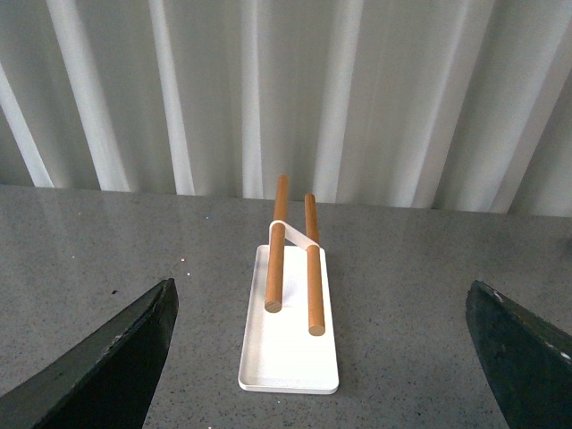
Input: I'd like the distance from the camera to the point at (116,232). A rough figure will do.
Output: 601 mm
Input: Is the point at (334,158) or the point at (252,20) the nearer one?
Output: the point at (252,20)
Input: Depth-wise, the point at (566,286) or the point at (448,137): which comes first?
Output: the point at (566,286)
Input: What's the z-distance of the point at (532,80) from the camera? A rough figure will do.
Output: 572 mm
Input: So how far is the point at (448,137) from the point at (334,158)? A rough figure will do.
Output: 205 mm
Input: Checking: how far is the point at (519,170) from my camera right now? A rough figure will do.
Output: 671 mm
